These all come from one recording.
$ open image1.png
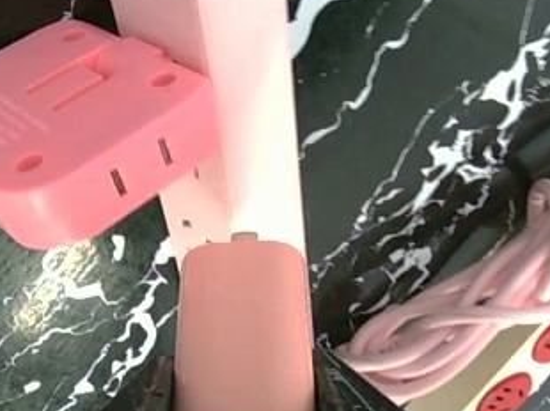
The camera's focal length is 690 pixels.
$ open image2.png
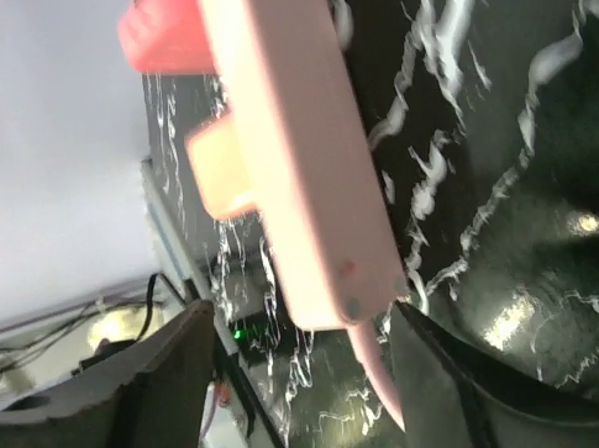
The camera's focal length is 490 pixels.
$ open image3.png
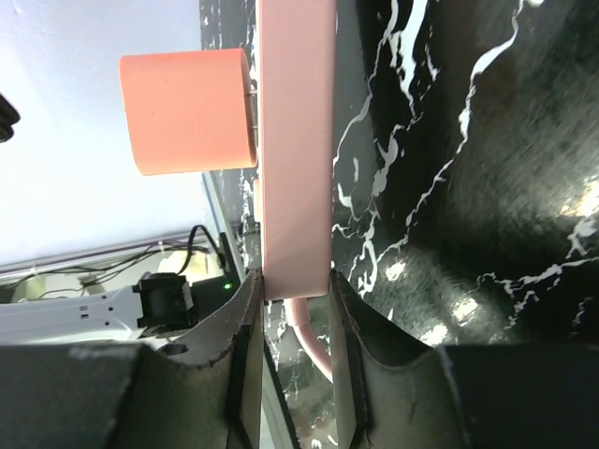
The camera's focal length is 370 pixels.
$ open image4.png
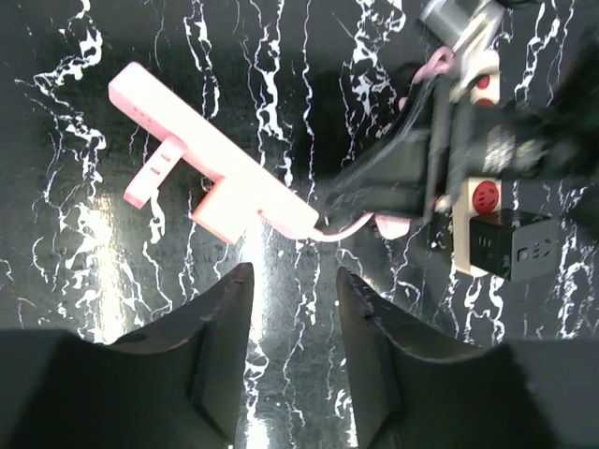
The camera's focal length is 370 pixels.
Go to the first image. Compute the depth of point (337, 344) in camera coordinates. 32.6 cm
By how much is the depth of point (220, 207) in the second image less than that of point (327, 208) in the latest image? 8.0 cm
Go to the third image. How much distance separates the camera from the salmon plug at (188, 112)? 13.4 cm
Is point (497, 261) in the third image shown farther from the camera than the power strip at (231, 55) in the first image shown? no
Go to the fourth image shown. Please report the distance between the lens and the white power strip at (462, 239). 42.8 cm
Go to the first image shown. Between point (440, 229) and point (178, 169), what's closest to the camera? point (178, 169)
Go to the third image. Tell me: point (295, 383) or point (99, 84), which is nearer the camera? point (295, 383)
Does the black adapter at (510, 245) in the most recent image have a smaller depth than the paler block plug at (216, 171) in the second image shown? no
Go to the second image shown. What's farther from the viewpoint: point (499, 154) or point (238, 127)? point (238, 127)
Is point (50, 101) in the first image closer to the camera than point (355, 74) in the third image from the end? yes
